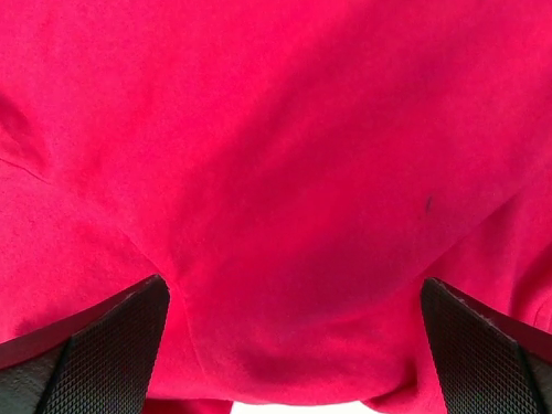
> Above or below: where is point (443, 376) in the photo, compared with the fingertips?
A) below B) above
A) below
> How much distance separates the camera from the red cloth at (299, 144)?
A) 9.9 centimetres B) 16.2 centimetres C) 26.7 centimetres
B) 16.2 centimetres
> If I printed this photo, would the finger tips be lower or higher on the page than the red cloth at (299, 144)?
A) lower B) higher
A) lower
